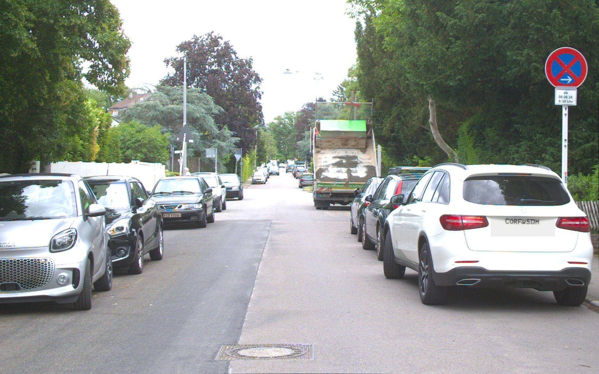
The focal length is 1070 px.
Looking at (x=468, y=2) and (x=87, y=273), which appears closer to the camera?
(x=87, y=273)

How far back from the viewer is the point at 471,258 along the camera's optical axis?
37.8 ft

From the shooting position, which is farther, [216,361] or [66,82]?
[66,82]

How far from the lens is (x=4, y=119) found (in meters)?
24.2

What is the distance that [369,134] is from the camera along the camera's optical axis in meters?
43.3

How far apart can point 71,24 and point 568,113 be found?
1263 centimetres

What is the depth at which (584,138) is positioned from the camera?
82.5ft

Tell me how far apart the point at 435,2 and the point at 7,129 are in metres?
10.6

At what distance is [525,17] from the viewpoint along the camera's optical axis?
2473 centimetres

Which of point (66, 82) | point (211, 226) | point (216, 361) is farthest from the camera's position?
point (211, 226)

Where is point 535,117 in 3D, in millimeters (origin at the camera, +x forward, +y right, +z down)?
(26708, 5940, -1633)

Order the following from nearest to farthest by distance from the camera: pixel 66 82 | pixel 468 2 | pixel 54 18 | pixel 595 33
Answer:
pixel 54 18 < pixel 66 82 < pixel 595 33 < pixel 468 2

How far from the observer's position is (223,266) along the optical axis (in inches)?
674

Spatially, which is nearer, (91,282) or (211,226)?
(91,282)

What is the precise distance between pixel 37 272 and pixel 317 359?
169 inches

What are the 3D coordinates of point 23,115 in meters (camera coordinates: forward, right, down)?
(24.45, -6.27, -1.54)

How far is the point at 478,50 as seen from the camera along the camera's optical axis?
84.0 ft

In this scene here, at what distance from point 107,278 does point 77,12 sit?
7.30 metres

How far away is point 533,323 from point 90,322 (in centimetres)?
465

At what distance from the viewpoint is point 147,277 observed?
15.7 metres

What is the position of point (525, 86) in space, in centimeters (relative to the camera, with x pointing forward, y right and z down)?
(2786, 594, -252)

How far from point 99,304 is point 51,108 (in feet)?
43.3

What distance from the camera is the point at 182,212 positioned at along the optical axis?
28127mm
